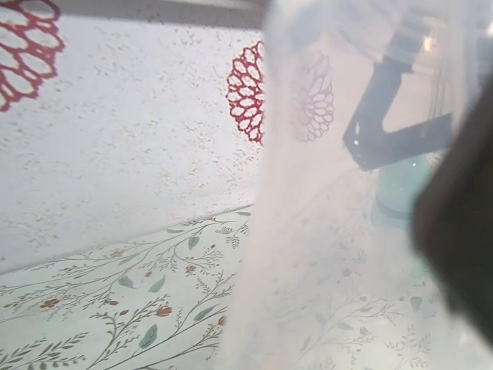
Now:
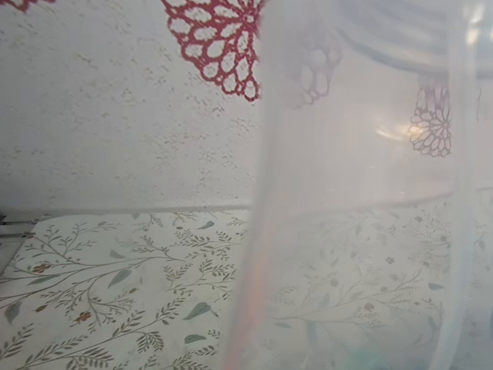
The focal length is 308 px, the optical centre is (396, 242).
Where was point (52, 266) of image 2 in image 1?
out of view
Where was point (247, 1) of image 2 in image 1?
out of view
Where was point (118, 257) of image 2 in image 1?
out of view
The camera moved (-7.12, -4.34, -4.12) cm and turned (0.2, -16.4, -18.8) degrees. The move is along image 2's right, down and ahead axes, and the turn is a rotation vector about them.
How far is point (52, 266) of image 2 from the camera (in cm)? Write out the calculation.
Match in image 1: out of view, so can't triangulate
Estimated depth ≈ 39.8 cm
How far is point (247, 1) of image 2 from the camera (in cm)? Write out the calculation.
Match in image 1: out of view, so can't triangulate
Estimated depth ≈ 41.2 cm
